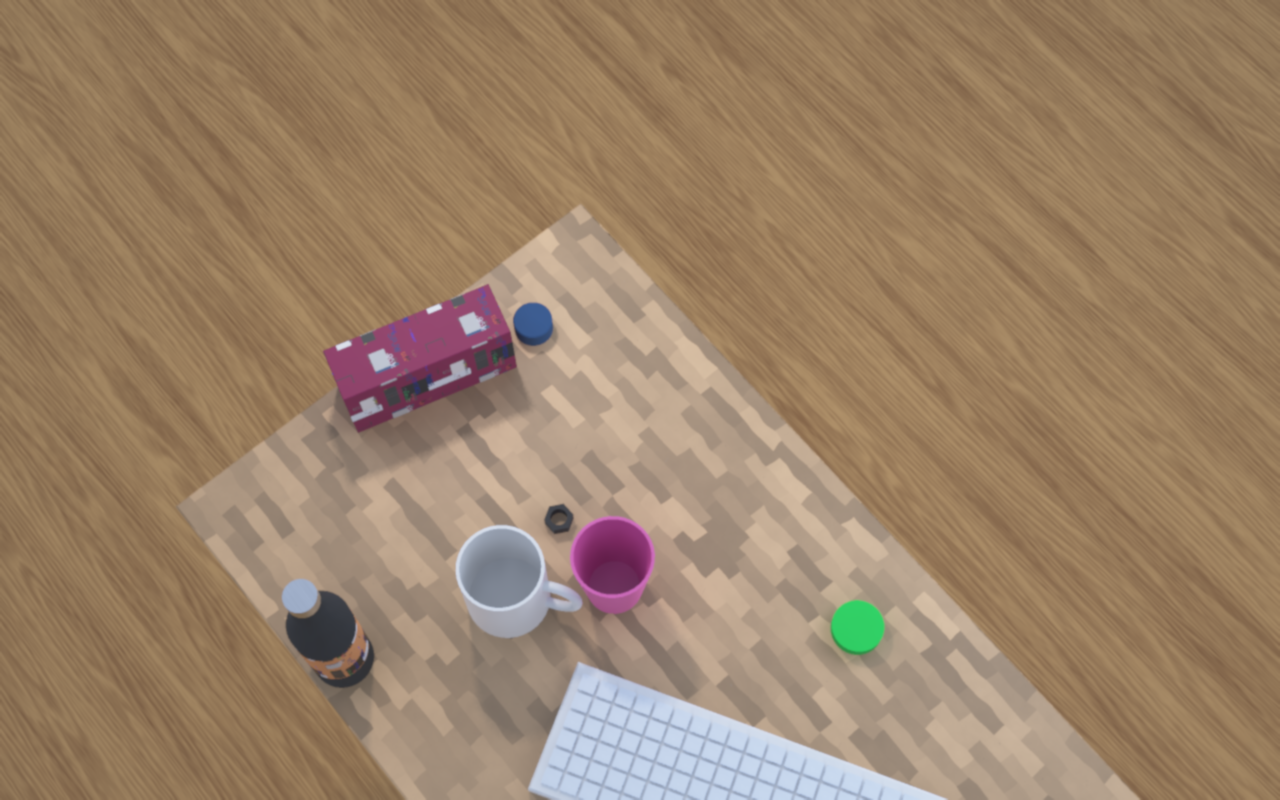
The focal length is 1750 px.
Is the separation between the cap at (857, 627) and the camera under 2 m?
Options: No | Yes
Yes
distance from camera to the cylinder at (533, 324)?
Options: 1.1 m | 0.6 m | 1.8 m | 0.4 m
1.8 m
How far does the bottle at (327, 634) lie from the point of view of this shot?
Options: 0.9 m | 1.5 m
1.5 m
